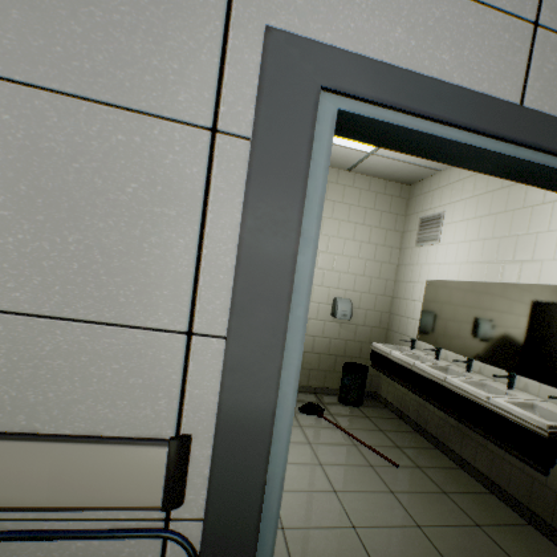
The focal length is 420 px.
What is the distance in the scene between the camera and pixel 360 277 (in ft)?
20.7

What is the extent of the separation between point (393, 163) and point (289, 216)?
190 inches

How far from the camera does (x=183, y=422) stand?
3.55 feet

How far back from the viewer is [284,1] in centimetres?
110

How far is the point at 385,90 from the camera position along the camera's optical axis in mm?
1117

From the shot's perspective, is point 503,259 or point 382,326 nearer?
point 503,259

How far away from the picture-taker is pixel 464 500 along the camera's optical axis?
3.22 m

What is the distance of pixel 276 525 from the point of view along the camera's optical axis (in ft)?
3.66

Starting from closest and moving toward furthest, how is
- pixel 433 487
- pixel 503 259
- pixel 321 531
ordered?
1. pixel 321 531
2. pixel 433 487
3. pixel 503 259

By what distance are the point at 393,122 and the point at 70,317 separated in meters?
0.93

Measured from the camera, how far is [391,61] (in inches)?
44.9

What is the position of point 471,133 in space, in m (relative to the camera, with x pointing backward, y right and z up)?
(-1.17, 0.54, 0.40)

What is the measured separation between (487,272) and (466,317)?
54 cm

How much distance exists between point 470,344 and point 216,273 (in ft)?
12.5

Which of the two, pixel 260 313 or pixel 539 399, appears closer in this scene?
pixel 260 313

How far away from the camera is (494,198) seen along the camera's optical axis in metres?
4.21

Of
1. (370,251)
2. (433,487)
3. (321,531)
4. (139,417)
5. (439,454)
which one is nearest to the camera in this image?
(139,417)

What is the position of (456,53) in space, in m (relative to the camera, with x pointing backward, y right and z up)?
(-1.16, 0.49, 0.60)

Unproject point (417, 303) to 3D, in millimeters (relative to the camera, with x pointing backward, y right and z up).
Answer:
(-5515, 1883, -339)

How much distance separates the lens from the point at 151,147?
1069mm

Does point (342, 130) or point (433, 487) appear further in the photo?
point (433, 487)

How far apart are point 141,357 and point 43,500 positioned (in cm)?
38

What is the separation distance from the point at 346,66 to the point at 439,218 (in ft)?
15.0
